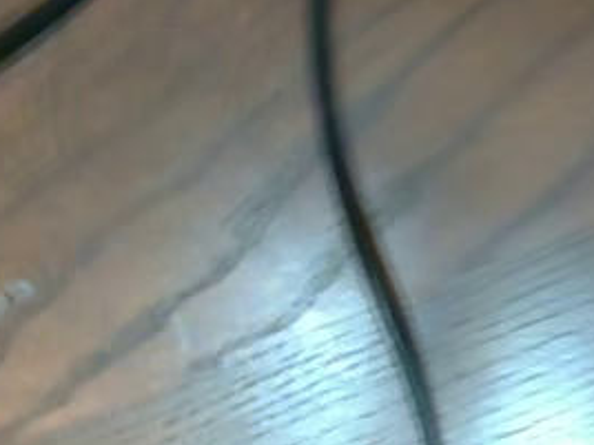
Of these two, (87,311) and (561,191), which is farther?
(87,311)

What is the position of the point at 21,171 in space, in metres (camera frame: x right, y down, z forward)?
(-0.068, -0.012, 0.184)

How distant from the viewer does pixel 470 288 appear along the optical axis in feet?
0.583

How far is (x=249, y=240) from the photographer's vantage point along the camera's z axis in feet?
0.597

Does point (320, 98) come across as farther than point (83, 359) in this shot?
No

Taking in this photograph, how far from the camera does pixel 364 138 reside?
0.544 feet

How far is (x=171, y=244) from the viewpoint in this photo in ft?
0.612

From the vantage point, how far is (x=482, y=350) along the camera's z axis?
18.5 cm

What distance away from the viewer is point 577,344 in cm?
18.0

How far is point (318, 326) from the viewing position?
0.190 meters

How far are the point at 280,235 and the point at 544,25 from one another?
78 millimetres

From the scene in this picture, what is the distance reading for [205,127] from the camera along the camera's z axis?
0.562ft

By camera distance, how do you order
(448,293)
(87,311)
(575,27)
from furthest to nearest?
1. (87,311)
2. (448,293)
3. (575,27)

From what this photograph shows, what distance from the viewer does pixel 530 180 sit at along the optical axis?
0.163 metres

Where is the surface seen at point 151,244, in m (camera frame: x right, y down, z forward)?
(-0.037, 0.006, 0.187)

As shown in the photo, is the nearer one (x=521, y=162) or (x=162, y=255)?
(x=521, y=162)

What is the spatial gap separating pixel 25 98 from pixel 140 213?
0.037 meters

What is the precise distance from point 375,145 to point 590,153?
49mm

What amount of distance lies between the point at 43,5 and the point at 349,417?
130 mm

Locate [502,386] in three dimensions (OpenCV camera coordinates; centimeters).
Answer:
(5.6, 4.4, 18.9)

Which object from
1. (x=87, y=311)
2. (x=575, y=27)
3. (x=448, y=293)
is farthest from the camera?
(x=87, y=311)

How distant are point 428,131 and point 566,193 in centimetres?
3.5

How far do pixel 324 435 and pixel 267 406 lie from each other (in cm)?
1.9
